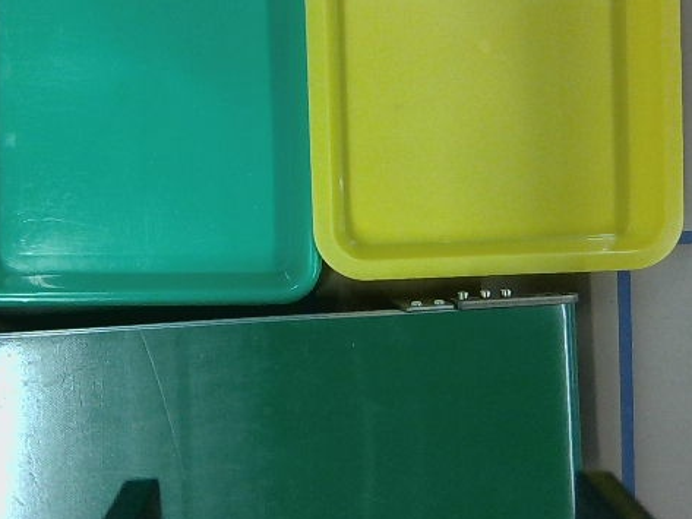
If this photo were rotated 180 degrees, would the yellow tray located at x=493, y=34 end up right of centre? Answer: no
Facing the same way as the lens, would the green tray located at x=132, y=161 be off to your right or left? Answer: left
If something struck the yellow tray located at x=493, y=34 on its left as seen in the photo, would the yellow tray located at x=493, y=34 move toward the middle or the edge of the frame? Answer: the edge
